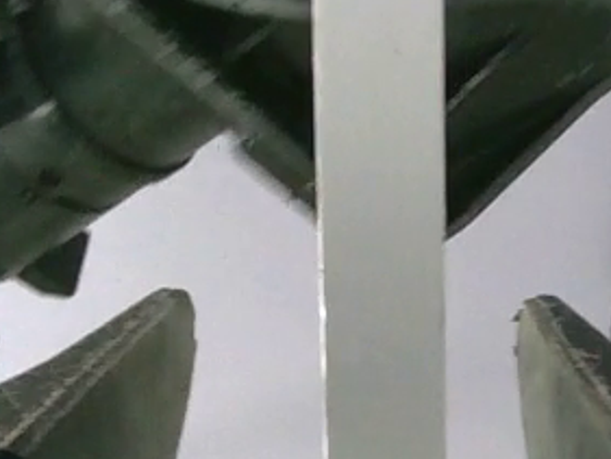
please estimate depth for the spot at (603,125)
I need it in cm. 69.9 centimetres
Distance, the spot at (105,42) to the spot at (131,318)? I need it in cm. 11.1 centimetres
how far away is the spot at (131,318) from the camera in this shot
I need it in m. 0.129 metres
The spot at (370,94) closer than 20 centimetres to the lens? Yes
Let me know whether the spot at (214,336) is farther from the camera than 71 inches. No
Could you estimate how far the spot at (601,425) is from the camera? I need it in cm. 8.6 centimetres
